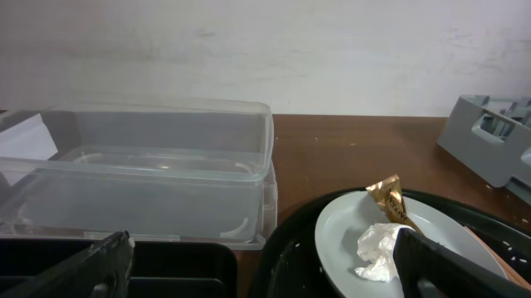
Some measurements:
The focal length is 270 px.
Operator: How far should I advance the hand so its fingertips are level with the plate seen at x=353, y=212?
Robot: To be level with the plate seen at x=353, y=212, the gripper must still advance 8.0 inches.
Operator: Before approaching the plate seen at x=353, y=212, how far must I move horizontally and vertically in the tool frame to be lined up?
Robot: To center the plate seen at x=353, y=212 on the tool axis, the gripper moves 4.4 inches right and 6.0 inches down.
